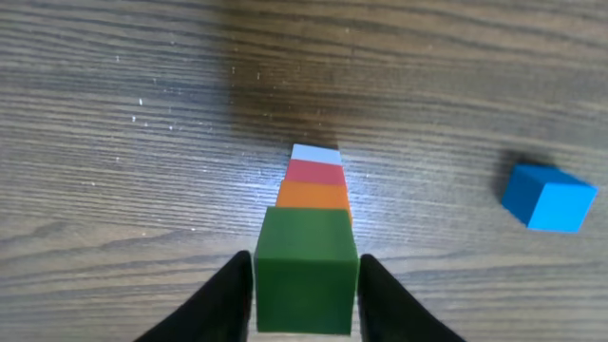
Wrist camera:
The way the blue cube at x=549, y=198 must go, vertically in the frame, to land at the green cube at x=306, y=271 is down.
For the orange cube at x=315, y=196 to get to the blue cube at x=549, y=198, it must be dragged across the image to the right.
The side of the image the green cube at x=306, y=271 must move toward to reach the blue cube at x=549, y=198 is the right.
